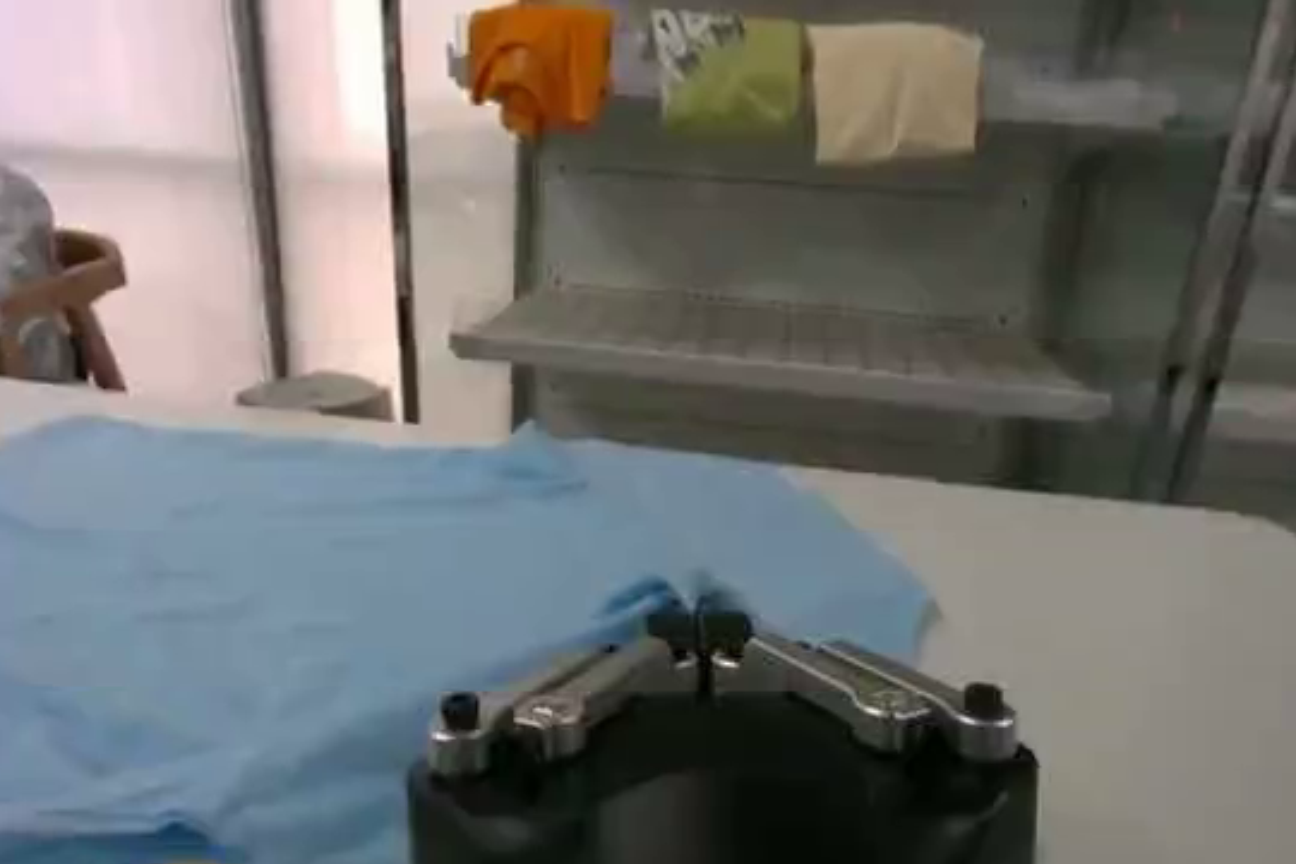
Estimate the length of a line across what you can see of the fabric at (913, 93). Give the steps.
True size ≈ 19.1 cm
Endpoints: (814, 93), (978, 93)
Size in the image = 978 - 814 = 164 px
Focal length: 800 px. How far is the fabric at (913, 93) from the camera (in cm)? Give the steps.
Depth = focal length · true size / size in the image = 800 · 19.1 / 164 = 93.2 cm
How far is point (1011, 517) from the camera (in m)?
0.502
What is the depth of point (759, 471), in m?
0.546
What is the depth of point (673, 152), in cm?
135.3
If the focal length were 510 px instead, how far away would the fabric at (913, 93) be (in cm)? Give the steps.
Depth = focal length · true size / size in the image = 510 · 19.1 / 164 = 59.4 cm
